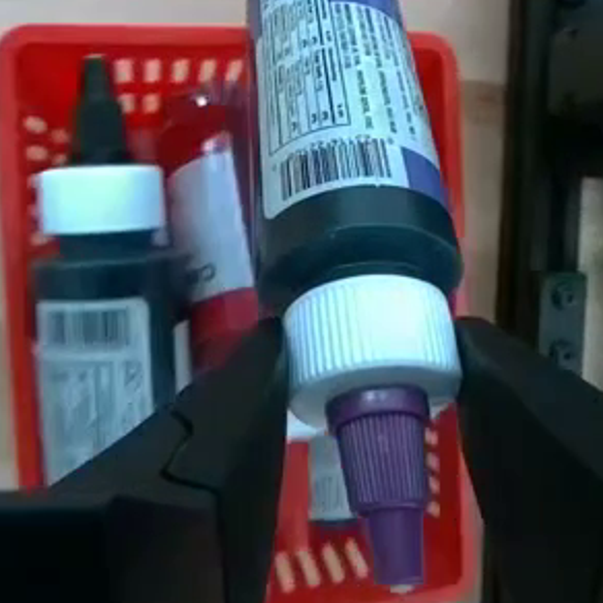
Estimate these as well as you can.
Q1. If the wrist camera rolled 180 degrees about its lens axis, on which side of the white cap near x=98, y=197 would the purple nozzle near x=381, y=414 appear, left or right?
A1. Left

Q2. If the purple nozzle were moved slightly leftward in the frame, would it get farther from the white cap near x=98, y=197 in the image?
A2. No

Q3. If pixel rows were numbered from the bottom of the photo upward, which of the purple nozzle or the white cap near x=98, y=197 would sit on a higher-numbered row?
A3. The white cap

